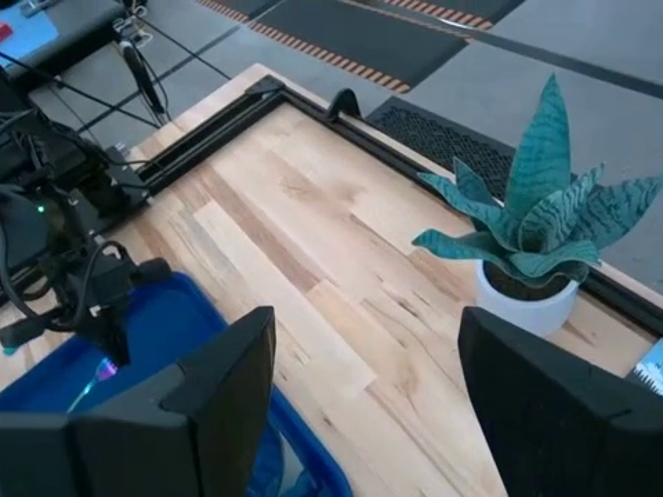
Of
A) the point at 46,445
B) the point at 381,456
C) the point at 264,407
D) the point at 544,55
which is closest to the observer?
the point at 46,445

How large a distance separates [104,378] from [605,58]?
2.387 meters

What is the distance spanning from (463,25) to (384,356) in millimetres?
2571

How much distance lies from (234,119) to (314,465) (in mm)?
648

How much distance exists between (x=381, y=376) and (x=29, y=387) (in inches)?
19.07

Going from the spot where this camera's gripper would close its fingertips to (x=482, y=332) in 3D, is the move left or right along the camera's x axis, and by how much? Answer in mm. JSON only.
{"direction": "right", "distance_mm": 21}

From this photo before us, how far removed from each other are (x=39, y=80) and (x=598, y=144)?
1.893 m

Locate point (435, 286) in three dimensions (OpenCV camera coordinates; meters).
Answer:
(0.127, 0.047, 0.550)

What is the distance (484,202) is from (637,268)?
1301 mm

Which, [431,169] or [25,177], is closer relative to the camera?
[25,177]

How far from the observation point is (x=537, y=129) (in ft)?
1.295

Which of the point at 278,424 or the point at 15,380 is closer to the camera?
the point at 278,424

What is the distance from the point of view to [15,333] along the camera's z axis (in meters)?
0.438

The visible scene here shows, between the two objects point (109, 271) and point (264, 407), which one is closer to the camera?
point (264, 407)

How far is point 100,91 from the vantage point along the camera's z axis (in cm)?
293.8

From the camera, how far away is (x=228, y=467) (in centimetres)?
7.4

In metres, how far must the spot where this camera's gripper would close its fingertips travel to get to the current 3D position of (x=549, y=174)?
0.353

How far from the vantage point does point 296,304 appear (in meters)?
0.587

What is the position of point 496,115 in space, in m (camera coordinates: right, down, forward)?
(0.744, -0.600, 2.042)

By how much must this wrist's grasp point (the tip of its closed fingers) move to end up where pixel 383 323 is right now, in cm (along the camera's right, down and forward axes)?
(5.2, 7.0, 42.9)

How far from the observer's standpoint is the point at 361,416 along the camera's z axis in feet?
1.576

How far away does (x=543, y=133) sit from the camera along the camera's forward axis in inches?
15.48

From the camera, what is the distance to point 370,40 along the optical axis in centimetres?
274.2

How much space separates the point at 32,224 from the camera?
405 millimetres

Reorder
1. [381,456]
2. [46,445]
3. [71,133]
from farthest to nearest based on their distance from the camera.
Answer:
1. [71,133]
2. [381,456]
3. [46,445]

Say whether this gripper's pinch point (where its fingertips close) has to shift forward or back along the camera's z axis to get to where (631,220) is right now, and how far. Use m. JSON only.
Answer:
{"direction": "forward", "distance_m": 0.242}

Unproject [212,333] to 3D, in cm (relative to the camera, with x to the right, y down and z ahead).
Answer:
(-15.9, 11.3, 59.4)
